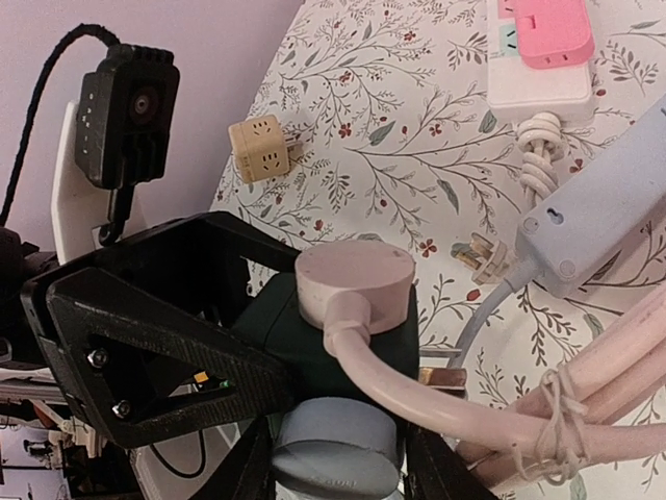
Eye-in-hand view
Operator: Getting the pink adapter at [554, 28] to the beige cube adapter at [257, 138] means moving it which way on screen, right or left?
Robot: left
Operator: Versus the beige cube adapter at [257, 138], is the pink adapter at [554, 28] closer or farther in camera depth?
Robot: closer
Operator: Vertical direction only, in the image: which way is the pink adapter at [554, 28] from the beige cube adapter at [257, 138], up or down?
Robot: up
